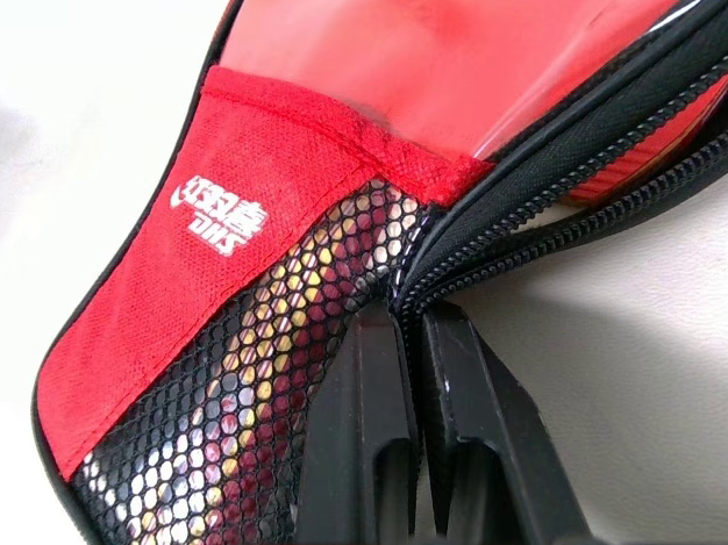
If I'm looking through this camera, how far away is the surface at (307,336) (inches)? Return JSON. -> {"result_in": 3.7}
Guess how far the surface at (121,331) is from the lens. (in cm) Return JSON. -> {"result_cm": 11.7}
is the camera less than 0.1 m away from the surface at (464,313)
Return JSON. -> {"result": true}
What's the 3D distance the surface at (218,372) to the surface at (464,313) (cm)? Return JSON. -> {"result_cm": 5.4}
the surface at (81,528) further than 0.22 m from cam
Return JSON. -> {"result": false}
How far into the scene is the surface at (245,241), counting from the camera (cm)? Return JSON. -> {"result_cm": 10.4}
